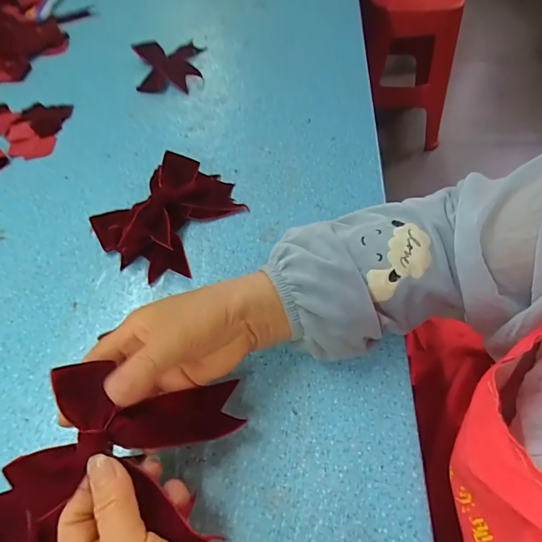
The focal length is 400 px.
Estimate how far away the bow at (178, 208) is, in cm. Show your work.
Endpoints: (121, 269), (222, 181)
Real size ≈ 13.8 cm
Apparent size = √((222 - 121)² + (269 - 181)²) = 134 px
Depth = focal length · real size / apparent size = 400 · 13.8 / 134 = 41.2 cm
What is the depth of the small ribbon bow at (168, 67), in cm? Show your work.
Endpoints: (132, 49), (205, 49)
Real size ≈ 10.8 cm
Apparent size = 205 - 132 = 73 px
Depth = focal length · real size / apparent size = 400 · 10.8 / 73 = 59.2 cm
